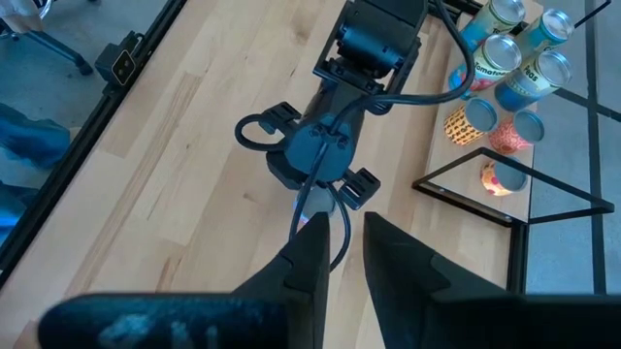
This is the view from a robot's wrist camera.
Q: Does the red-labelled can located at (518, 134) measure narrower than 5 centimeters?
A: No.
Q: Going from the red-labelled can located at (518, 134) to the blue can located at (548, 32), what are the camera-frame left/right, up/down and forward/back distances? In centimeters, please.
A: Right: 7.8 centimeters; up: 18.7 centimeters; forward: 3.5 centimeters.
